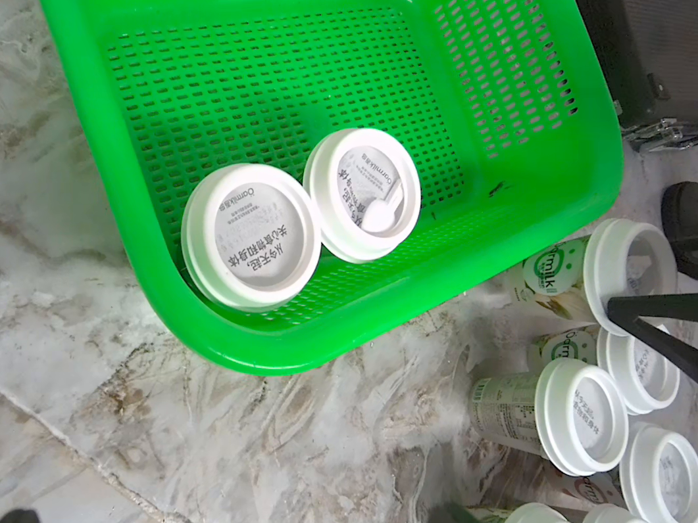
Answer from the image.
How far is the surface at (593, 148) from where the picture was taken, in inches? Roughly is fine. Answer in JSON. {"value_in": 15}
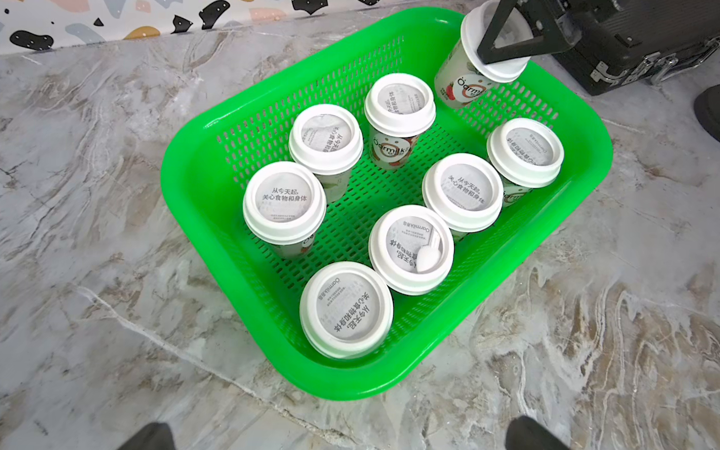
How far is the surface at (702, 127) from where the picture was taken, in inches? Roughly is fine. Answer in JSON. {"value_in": 20}
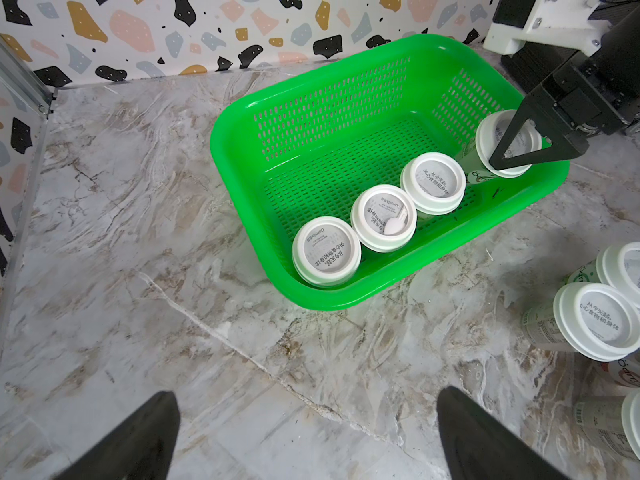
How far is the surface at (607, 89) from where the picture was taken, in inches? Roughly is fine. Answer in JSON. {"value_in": 9}
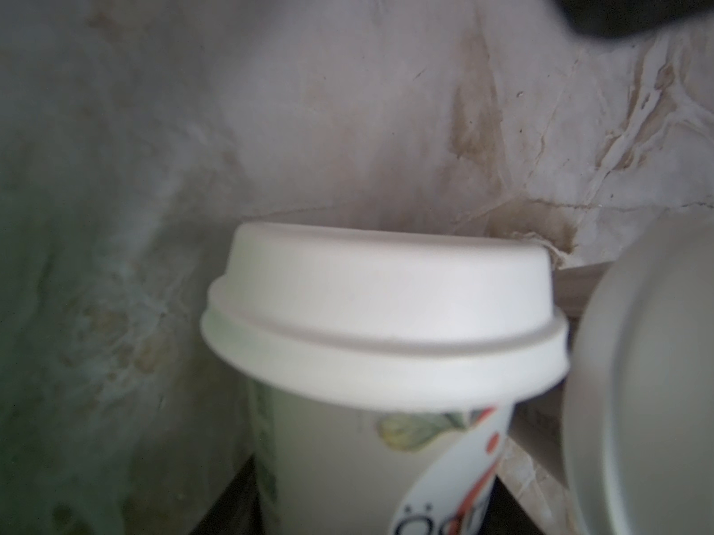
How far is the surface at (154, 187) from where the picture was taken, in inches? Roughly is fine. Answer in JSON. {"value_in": 4}
